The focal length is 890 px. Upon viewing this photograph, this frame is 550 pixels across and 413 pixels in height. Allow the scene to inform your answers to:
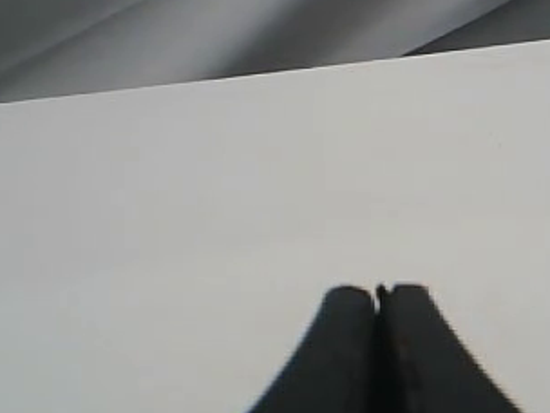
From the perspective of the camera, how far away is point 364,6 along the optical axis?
3.308 feet

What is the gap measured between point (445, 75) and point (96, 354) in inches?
12.30

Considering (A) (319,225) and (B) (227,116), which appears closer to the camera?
(A) (319,225)

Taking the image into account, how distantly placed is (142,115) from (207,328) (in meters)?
0.254

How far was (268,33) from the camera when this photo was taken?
1029 millimetres

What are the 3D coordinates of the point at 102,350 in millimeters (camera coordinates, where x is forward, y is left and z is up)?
(436, 80, -67)

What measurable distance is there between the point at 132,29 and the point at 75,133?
1.416ft

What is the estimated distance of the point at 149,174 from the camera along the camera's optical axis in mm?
574

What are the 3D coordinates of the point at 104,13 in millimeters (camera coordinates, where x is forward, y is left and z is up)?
(1036, 194, 221)

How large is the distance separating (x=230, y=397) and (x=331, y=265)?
0.098m

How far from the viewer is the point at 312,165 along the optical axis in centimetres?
54.9

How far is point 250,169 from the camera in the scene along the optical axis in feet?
1.833

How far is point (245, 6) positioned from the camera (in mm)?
1013

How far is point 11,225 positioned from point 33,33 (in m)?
0.548

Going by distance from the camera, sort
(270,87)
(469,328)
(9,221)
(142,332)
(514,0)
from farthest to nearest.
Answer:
(514,0)
(270,87)
(9,221)
(142,332)
(469,328)

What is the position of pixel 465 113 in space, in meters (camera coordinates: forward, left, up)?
(0.561, -0.123, 0.060)

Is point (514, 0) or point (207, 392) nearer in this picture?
point (207, 392)

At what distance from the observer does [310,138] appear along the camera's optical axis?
57.7 centimetres

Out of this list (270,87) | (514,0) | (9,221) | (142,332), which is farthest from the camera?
(514,0)

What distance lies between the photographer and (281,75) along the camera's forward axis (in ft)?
2.174

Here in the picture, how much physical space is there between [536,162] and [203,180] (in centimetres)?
20.3

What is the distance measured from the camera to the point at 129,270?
49.0 centimetres

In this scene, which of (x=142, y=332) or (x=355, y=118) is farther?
(x=355, y=118)
